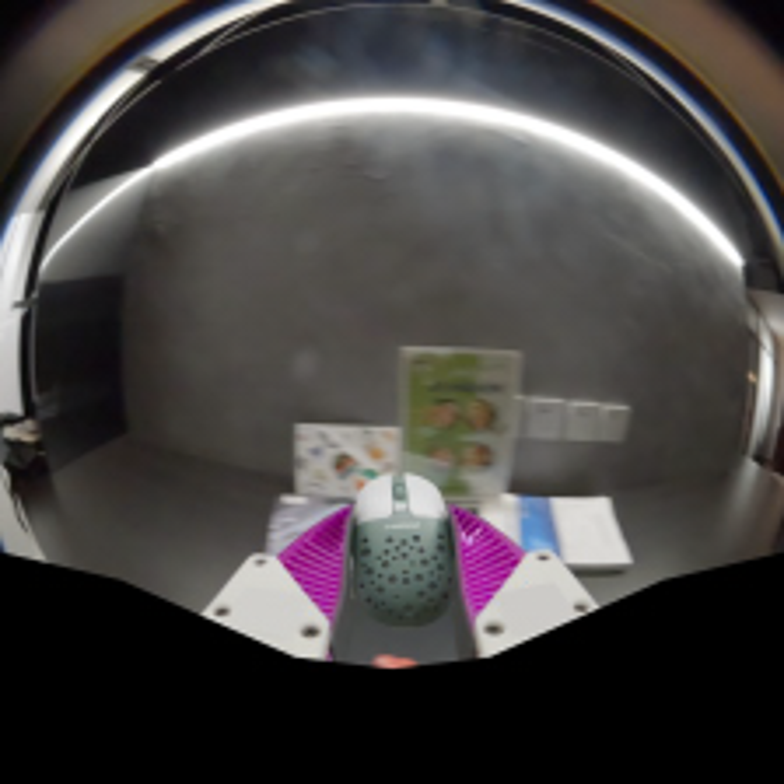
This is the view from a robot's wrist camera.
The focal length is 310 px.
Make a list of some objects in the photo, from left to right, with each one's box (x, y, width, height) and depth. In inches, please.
white illustrated card: [294, 424, 105, 76], 24.1 in
green picture book: [399, 346, 123, 154], 21.6 in
blue and white book: [480, 494, 154, 76], 17.2 in
white wall socket: [518, 399, 46, 42], 23.9 in
white wall socket: [564, 402, 34, 39], 23.5 in
white wall socket: [598, 406, 32, 38], 23.2 in

